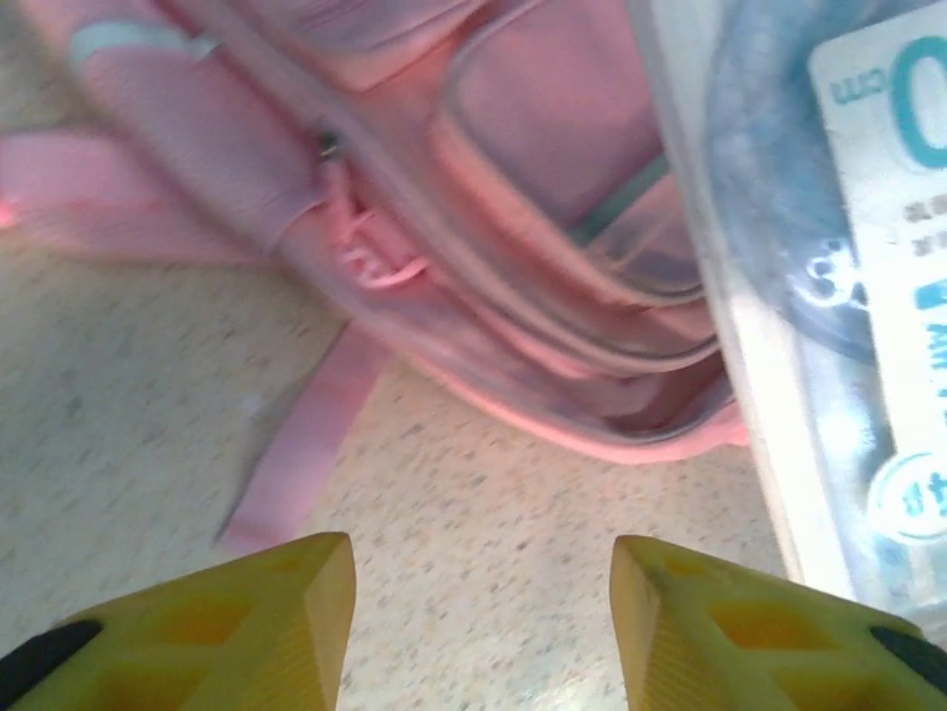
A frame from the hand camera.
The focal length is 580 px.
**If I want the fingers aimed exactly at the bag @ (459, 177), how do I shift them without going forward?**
Left 10 millimeters, up 32 millimeters.

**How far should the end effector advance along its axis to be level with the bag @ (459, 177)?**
164 millimeters.

